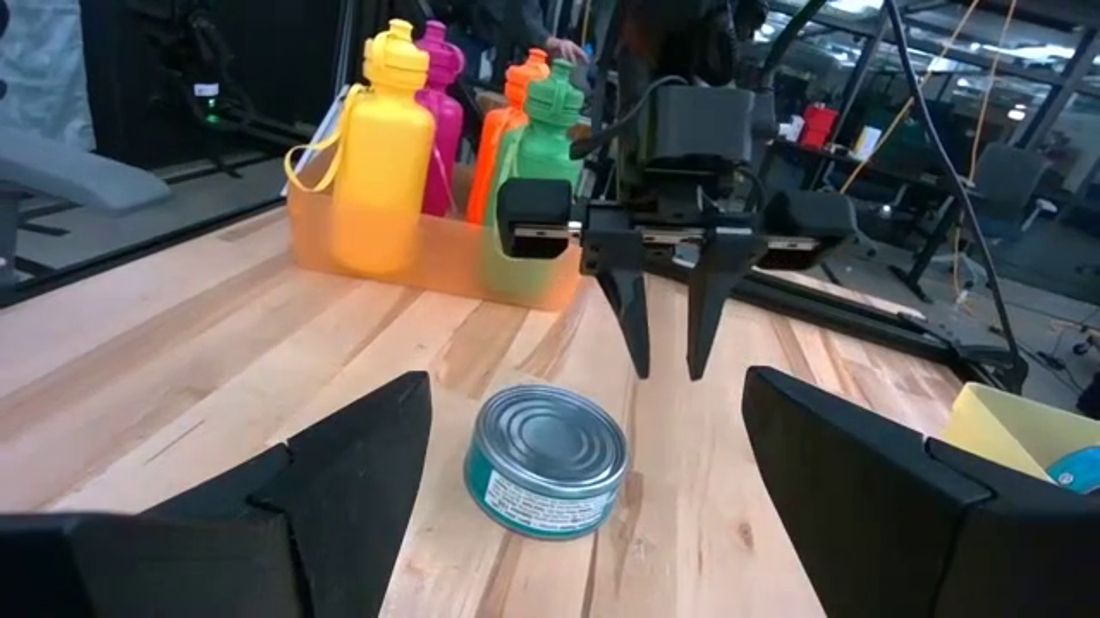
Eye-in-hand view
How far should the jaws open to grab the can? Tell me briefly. Probably around 79 mm.
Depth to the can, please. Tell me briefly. 294 mm or so.
